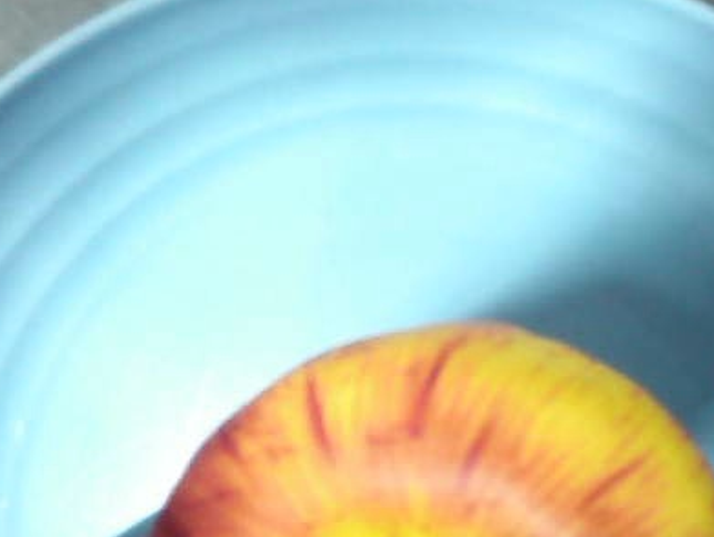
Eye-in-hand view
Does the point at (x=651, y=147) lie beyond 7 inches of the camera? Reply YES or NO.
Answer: NO
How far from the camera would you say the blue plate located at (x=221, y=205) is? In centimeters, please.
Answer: The blue plate located at (x=221, y=205) sits about 15.0 centimeters away.
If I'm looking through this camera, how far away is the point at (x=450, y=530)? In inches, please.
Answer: Around 3.1 inches.
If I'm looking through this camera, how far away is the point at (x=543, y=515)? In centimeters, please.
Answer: It's about 7.8 centimeters away.
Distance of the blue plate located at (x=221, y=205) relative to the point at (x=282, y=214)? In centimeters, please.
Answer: Roughly 1.0 centimeters.
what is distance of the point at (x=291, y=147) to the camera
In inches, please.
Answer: 5.8 inches from the camera.
